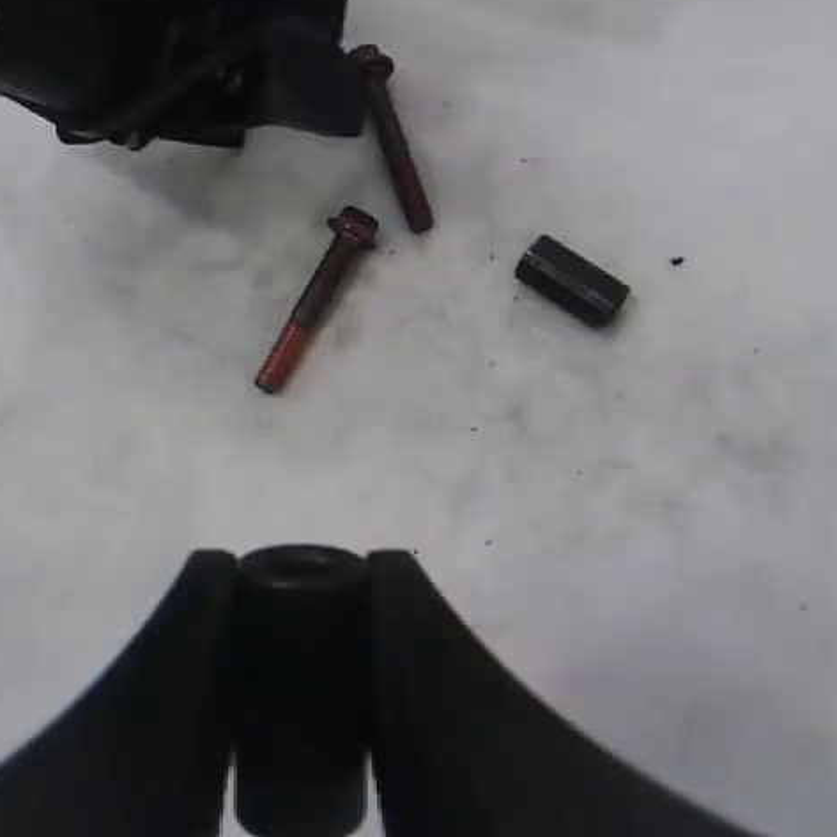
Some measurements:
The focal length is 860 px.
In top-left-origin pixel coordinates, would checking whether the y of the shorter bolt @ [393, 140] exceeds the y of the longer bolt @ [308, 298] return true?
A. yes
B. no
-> B
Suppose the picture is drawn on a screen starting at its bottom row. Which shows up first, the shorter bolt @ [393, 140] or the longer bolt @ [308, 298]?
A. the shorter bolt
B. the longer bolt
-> B
